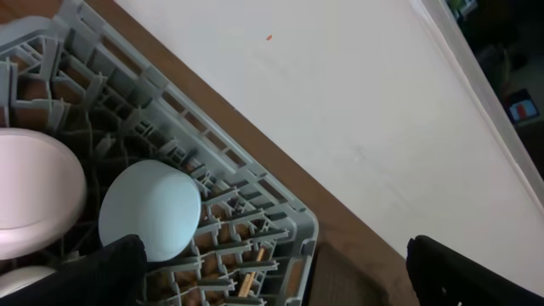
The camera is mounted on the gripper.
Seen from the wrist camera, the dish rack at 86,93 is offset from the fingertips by 23.3 cm left.
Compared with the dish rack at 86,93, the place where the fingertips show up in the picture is lower.
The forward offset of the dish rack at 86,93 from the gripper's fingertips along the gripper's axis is 26.6 cm.
